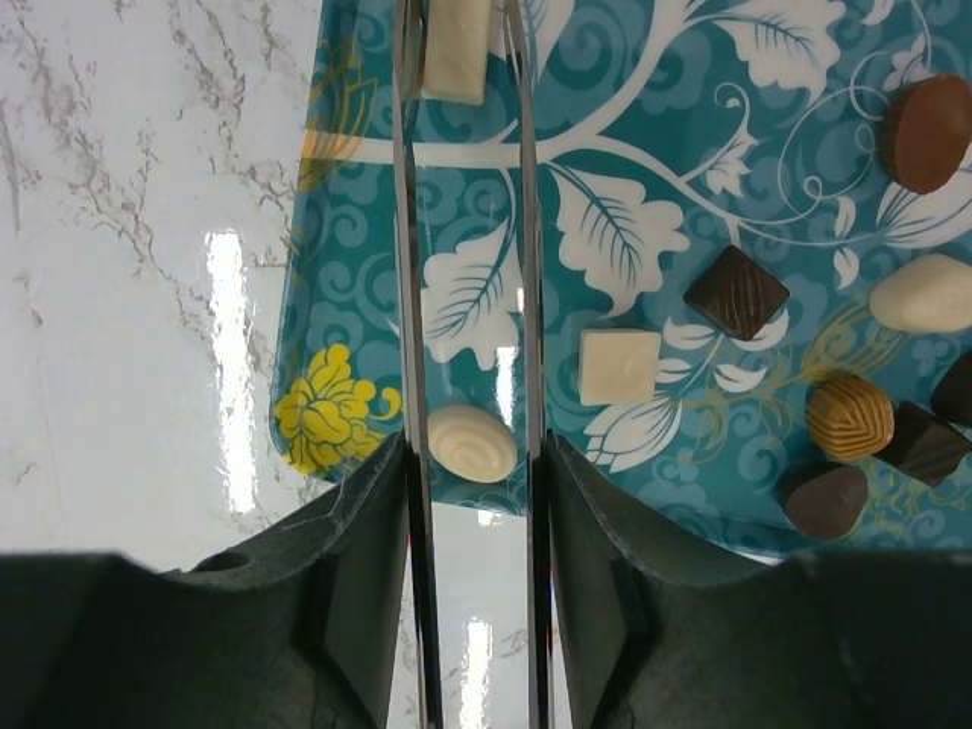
- Setting something down next to the dark diamond but not between the white bar chocolate at (454, 59) and the dark diamond, which side of the dark diamond should it go, right or left?
[A] right
[B] left
- A
- Which way would a fan aimed from the cream oval chocolate at (474, 444) at the dark diamond push the air, right or left as seen by the camera?
[A] left
[B] right
- B
- Swiping on a touchscreen showing this image from the white bar chocolate at (454, 59) straight over to the white square, would the swipe go right or left?
[A] left
[B] right
- B
- Does a band rising from the image's bottom edge touch the dark diamond before it touches the cream oval chocolate at (474, 444)?
[A] yes
[B] no
- B
